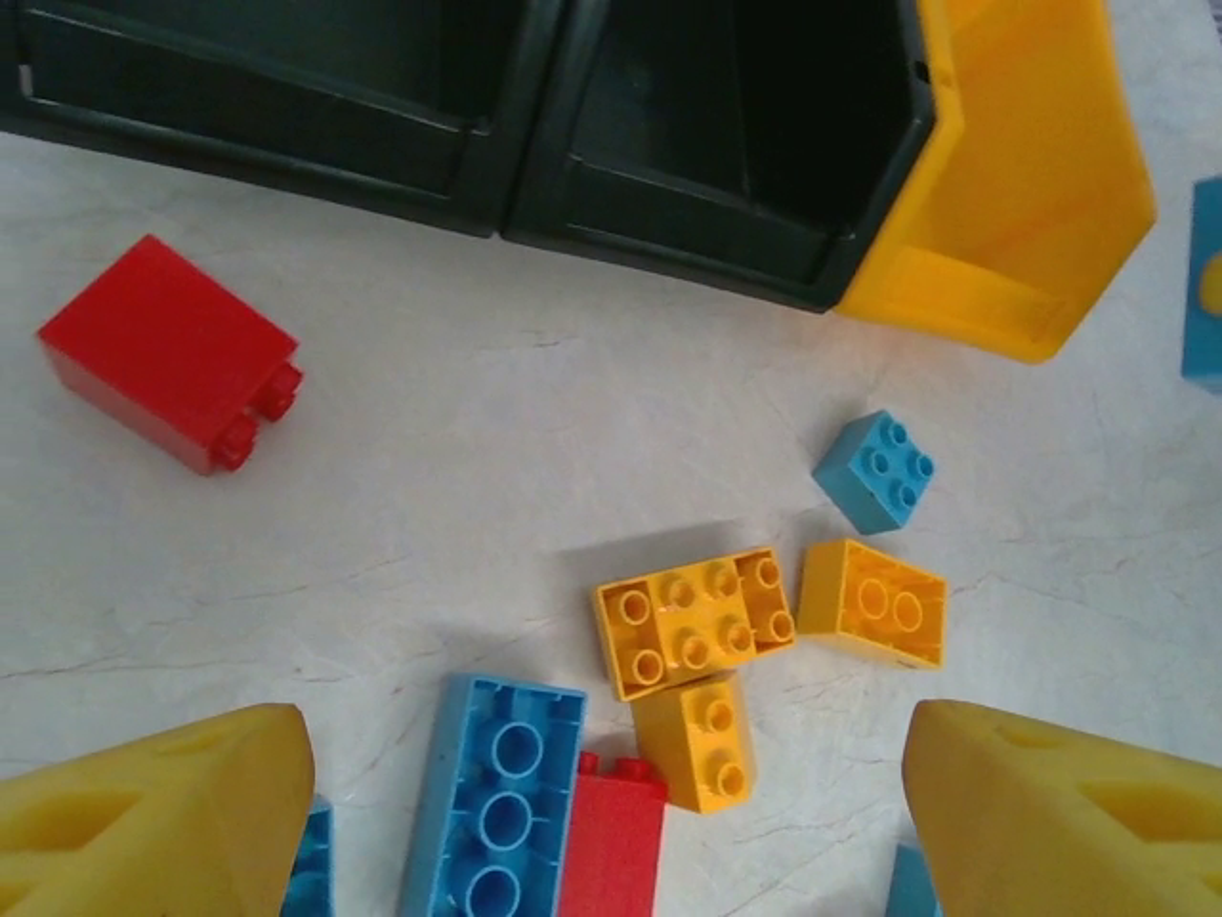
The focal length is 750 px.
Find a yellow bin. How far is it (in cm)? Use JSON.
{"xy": [1024, 205], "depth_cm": 32.5}
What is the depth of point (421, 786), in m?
0.189
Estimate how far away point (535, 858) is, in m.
0.179
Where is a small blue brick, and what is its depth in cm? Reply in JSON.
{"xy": [316, 874], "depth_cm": 16.0}
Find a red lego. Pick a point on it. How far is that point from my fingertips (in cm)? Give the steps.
Where the fingertips would meet: pixel (606, 744), depth ~ 9.3 cm
Red lego: pixel (155, 344), depth ~ 15.6 cm
Ahead = object depth - fingertip depth = 15.6 - 9.3 = 6.3 cm
Right of the fingertips ~ -9.4 cm
Down from the fingertips ~ -6.0 cm
Distance = sqrt(ahead**2 + right**2 + down**2) = sqrt(6.3**2 + (-9.4)**2 + (-6.0)**2) = 12.8 cm
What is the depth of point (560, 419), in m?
0.232
